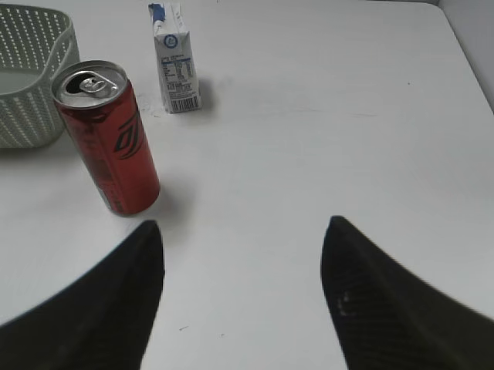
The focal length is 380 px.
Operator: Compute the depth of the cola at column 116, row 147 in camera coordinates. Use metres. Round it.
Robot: approx. 0.29 meters
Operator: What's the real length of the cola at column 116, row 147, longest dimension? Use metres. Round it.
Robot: approx. 0.14 meters
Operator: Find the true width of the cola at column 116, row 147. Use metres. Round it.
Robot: approx. 0.05 meters
